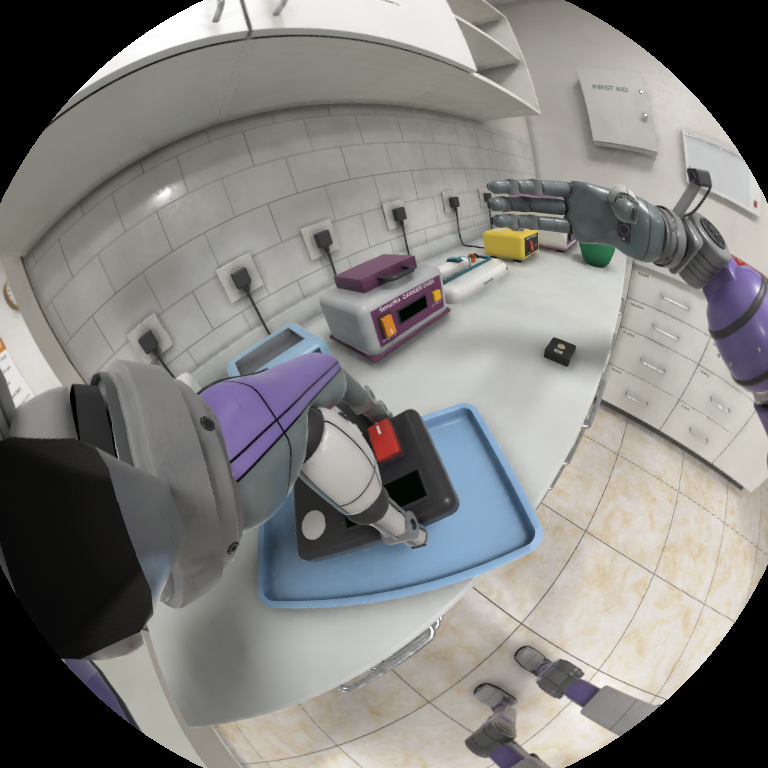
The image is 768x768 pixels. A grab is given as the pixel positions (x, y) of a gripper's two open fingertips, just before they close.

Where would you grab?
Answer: [[536, 361], [577, 347]]

